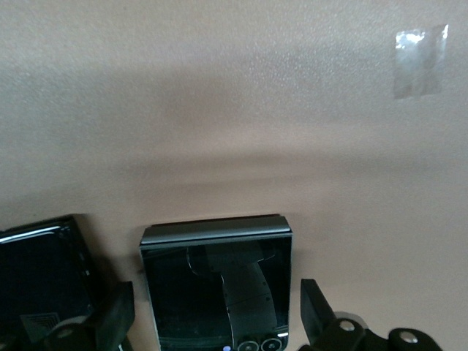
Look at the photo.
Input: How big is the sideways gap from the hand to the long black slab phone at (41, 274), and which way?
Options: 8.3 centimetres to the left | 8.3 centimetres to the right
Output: 8.3 centimetres to the left
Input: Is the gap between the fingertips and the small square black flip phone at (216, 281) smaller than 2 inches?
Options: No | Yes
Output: Yes
